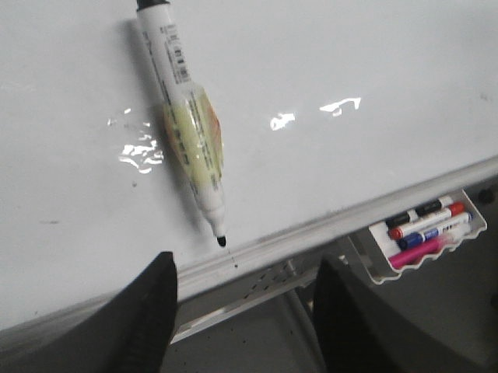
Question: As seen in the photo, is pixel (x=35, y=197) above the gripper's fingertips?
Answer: Yes.

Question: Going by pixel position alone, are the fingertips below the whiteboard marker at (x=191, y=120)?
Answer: Yes.

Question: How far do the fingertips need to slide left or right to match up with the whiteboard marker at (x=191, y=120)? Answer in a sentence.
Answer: Measured left/right from the fingertips, the whiteboard marker at (x=191, y=120) sits 0.03 m left.

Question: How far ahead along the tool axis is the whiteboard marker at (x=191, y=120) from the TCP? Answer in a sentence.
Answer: The approach depth from the fingertips to the whiteboard marker at (x=191, y=120) is about 0.09 m.

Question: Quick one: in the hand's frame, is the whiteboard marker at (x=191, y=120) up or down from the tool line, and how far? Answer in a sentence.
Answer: The gripper's vertical error to the whiteboard marker at (x=191, y=120), expressed in its own frame, is 0.03 m up.

